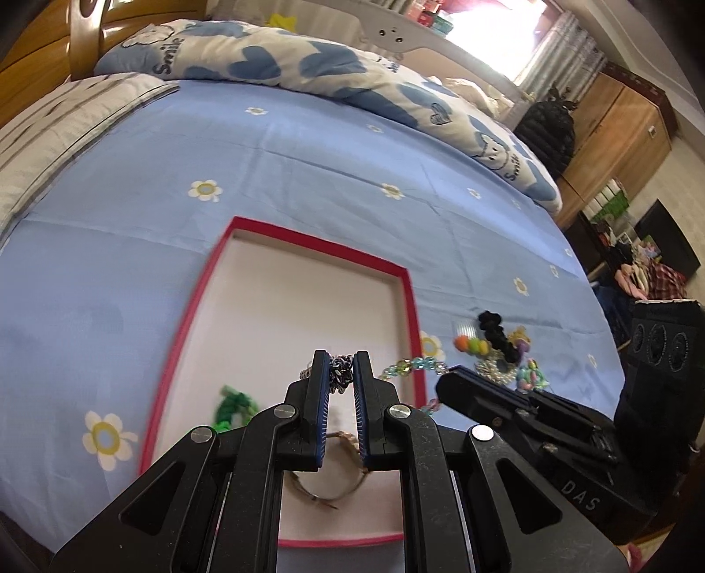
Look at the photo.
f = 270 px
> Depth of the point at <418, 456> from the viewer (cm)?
6.0 cm
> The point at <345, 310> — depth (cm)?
28.2 cm
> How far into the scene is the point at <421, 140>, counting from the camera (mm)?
715 mm
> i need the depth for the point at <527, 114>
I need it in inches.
56.6 in
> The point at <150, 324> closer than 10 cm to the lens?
No
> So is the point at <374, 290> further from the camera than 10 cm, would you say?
Yes
